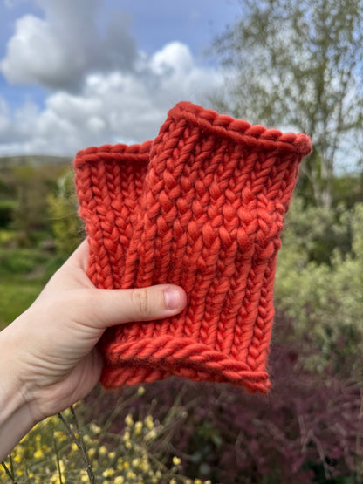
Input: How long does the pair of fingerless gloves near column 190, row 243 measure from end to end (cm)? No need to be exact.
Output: 17
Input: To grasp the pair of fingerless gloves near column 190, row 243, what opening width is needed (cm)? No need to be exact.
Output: 12
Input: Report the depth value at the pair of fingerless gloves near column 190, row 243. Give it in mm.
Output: 320
